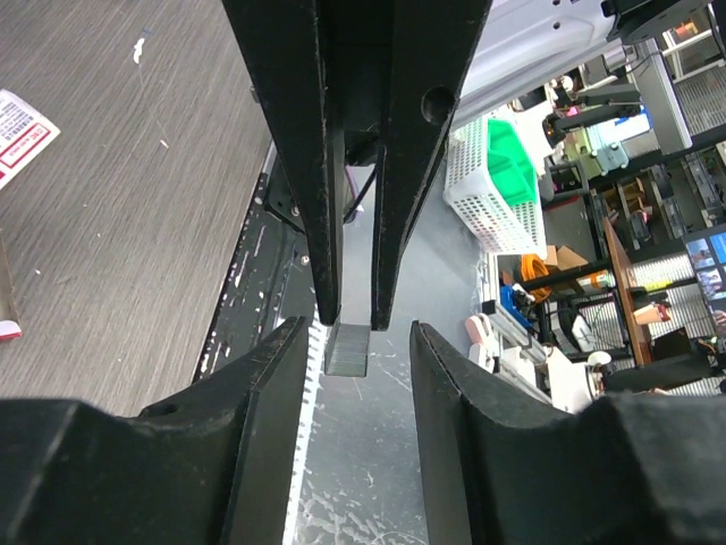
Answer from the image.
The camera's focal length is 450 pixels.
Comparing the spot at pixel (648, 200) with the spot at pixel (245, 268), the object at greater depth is the spot at pixel (648, 200).
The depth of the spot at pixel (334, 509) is 42.1 centimetres.
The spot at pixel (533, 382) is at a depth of 85.2 centimetres.
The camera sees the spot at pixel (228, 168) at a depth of 44.6 centimetres.
